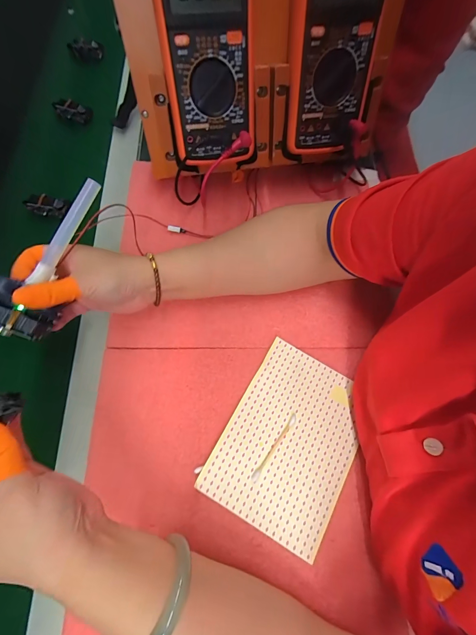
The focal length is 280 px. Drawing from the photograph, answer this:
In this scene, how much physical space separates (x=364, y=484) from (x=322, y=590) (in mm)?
95

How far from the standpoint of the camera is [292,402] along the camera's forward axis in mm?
299

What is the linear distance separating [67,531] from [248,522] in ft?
0.51

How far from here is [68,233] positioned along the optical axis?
0.853ft

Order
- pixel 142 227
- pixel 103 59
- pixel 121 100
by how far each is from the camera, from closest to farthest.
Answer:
1. pixel 142 227
2. pixel 121 100
3. pixel 103 59

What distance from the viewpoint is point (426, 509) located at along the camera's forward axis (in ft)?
0.64

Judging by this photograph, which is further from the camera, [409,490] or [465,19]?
[465,19]

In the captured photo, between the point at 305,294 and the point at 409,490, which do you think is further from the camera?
the point at 305,294

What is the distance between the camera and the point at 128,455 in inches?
10.87

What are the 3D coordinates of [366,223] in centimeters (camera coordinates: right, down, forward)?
(11.4, -8.3, 25.1)

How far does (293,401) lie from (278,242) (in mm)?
169

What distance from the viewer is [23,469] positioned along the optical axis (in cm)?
17.6

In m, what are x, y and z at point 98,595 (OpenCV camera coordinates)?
(-0.082, 0.164, 0.167)

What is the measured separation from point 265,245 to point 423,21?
428 mm

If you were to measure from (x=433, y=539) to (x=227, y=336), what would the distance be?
0.23 m

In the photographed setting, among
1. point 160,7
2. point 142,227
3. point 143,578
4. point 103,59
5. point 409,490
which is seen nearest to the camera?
point 143,578

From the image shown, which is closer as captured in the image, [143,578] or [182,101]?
[143,578]

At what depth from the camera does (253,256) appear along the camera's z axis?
11.72 inches

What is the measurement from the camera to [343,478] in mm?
277

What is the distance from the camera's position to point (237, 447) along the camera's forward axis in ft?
0.91

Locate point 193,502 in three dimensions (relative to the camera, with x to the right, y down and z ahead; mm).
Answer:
(-42, 174, 267)

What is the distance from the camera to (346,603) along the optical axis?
245 millimetres

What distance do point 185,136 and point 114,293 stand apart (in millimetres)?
186
